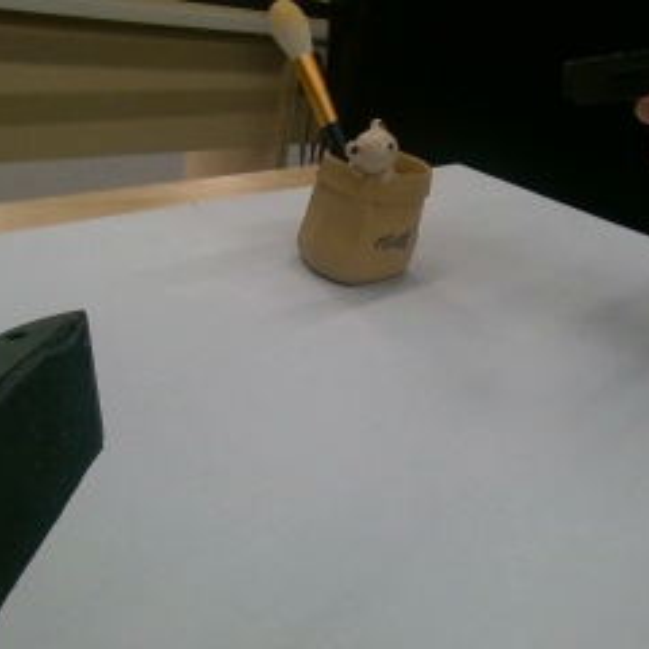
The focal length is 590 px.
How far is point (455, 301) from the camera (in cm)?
40.8
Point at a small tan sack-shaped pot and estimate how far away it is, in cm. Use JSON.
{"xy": [363, 206], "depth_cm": 37.4}
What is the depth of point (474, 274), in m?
0.45
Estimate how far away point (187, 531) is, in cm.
21.0
